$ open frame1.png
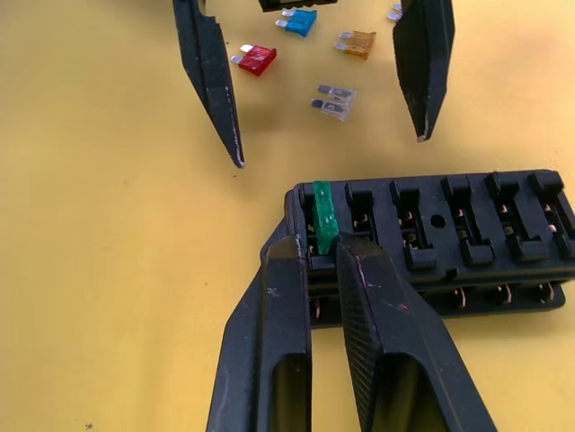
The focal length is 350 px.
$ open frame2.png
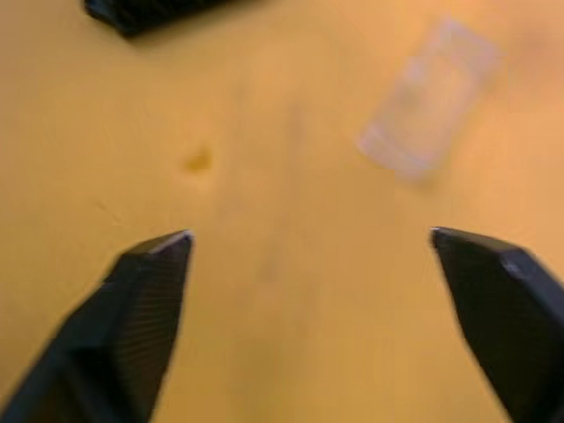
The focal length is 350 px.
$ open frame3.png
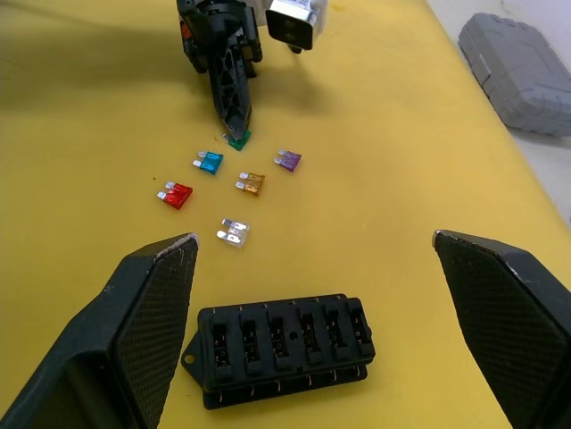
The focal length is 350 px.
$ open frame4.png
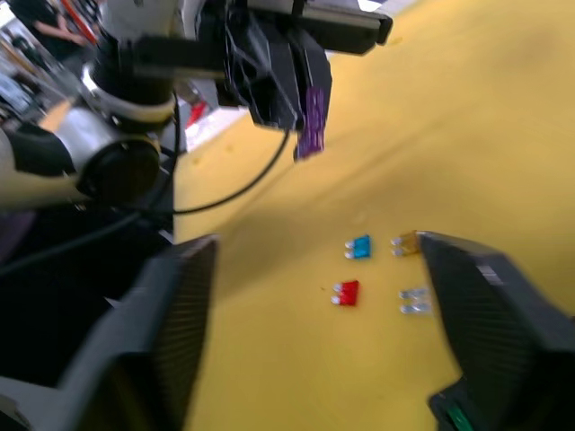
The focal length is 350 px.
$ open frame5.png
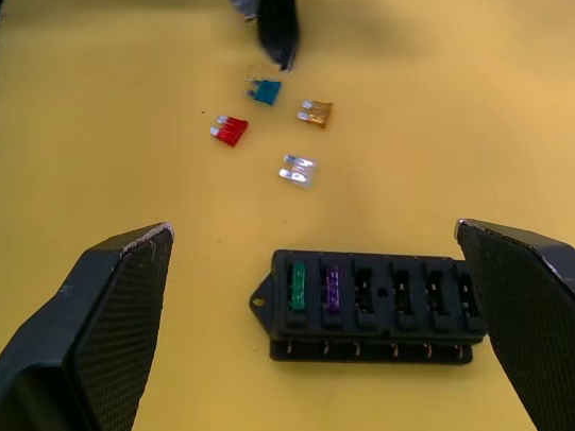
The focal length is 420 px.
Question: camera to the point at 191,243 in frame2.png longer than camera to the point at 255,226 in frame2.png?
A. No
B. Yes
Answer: A.

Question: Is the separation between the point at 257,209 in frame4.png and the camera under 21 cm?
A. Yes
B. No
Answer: B.

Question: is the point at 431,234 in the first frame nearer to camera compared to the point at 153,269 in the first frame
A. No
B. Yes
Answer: B.

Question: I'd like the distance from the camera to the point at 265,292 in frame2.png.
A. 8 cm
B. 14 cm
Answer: B.

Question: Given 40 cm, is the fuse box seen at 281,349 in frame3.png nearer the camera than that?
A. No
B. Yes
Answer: B.

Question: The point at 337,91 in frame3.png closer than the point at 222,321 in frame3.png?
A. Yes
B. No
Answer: B.

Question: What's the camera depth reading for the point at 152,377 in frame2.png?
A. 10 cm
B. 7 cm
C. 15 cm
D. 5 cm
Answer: B.

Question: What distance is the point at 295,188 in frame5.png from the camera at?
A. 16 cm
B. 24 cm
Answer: B.

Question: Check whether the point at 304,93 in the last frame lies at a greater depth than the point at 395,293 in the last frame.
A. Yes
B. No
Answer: A.

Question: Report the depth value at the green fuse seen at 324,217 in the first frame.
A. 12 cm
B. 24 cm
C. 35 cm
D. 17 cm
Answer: A.

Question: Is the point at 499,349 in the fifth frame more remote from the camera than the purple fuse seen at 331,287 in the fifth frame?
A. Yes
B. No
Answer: B.

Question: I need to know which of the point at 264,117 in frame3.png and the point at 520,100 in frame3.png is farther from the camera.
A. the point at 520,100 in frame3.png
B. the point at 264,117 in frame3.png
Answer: A.

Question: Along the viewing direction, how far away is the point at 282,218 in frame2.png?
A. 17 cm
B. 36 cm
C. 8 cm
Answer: A.

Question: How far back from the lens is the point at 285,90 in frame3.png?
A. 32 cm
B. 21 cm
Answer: A.

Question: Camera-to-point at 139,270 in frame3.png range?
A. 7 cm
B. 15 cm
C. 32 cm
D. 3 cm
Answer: A.

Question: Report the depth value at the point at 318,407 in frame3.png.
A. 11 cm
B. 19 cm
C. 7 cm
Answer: B.

